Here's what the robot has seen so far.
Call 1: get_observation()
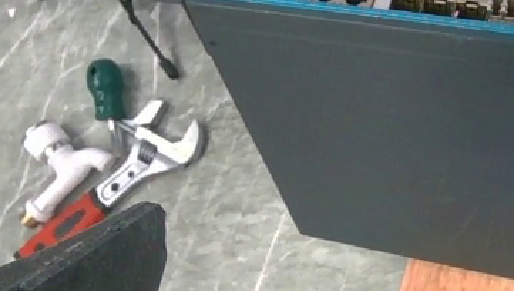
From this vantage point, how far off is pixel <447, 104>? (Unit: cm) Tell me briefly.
Looking through the camera, pixel <447, 104> is about 29.9 cm away.
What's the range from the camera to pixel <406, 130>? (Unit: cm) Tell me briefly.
Pixel <406, 130> is at a depth of 33.4 cm.
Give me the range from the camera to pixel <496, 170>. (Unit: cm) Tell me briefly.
The camera's distance to pixel <496, 170> comes out to 33.7 cm.
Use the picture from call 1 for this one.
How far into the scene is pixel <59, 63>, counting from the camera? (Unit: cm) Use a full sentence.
Seen from the camera, pixel <59, 63> lies at a depth of 69.6 cm.
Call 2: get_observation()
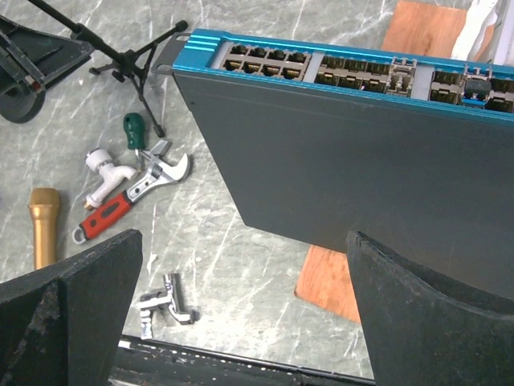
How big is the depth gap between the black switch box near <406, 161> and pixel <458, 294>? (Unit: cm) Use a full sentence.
The depth of the black switch box near <406, 161> minus the depth of pixel <458, 294> comes out to 16.2 cm.
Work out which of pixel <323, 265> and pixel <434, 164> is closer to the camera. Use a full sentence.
In this photo, of pixel <323, 265> and pixel <434, 164>, the one closer to the camera is pixel <434, 164>.
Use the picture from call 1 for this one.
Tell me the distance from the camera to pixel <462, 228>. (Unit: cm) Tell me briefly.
Measured from the camera, pixel <462, 228> is 42.0 cm away.
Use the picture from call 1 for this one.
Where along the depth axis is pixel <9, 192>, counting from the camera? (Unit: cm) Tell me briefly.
Pixel <9, 192> sits 69.3 cm from the camera.
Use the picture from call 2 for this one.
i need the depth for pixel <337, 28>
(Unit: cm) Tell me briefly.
The distance from the camera to pixel <337, 28> is 51.6 cm.
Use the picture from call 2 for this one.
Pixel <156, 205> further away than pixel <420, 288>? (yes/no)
yes
